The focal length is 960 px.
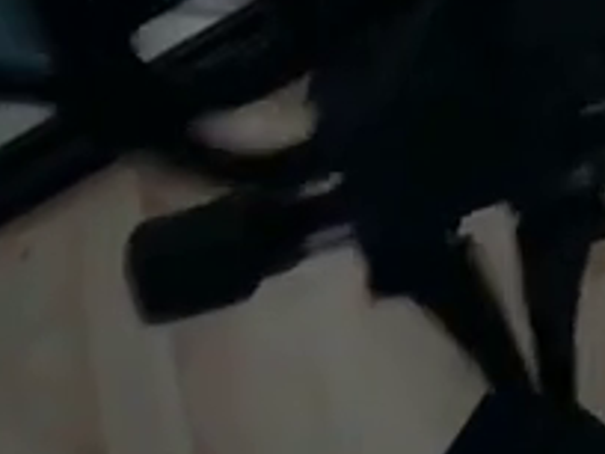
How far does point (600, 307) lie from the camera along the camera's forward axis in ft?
1.368

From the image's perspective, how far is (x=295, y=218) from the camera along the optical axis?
0.268 meters

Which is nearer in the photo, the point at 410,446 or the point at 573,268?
the point at 573,268

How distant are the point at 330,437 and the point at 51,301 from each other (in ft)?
0.838

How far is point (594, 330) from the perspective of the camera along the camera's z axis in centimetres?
40.9

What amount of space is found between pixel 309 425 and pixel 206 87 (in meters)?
0.324

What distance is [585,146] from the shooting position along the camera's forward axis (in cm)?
23.9

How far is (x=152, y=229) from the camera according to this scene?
0.864 feet

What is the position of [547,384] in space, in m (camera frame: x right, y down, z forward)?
(0.068, 0.043, 0.258)

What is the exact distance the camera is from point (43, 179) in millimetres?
719

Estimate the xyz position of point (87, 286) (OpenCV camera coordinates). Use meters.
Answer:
(-0.130, 0.038, 0.620)

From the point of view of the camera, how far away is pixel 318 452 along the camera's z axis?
43.5 cm

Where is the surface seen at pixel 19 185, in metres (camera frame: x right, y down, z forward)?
(-0.197, -0.028, 0.718)

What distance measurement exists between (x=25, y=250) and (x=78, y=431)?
0.198 metres

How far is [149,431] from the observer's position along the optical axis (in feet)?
1.633

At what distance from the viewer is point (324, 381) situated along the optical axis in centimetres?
46.5

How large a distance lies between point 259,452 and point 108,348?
146 millimetres

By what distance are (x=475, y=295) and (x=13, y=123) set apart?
24.20 inches

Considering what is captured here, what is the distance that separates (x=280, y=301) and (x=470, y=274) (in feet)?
0.912

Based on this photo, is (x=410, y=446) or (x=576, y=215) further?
(x=410, y=446)
